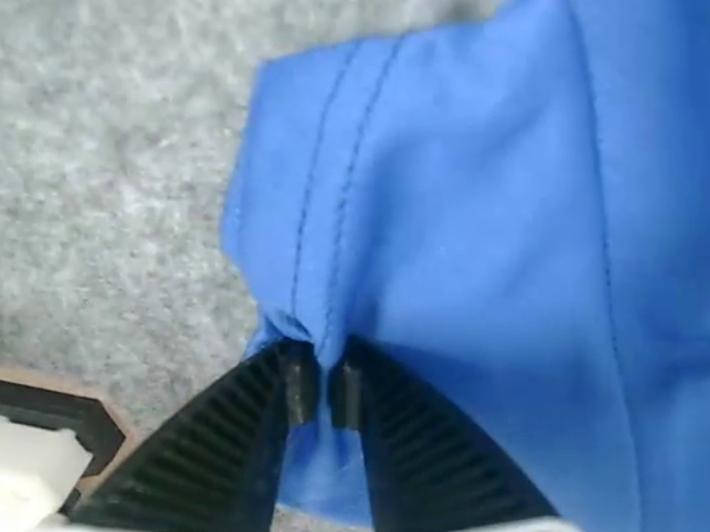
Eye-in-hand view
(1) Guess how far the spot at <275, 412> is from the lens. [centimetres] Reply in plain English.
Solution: From the lens, the spot at <275, 412> is about 10.6cm away.
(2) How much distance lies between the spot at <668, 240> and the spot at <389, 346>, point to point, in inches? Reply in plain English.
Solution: distance from the spot at <668, 240> to the spot at <389, 346> is roughly 2.1in
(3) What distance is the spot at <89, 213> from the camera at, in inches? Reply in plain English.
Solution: The camera is separated from the spot at <89, 213> by 4.4in.
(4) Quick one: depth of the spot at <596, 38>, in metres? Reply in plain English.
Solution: From where the picture was taken, the spot at <596, 38> is about 0.085m away.
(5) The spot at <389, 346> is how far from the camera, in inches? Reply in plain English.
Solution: The spot at <389, 346> appears at a camera distance of 4.5in.
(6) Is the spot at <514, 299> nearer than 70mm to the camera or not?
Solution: no
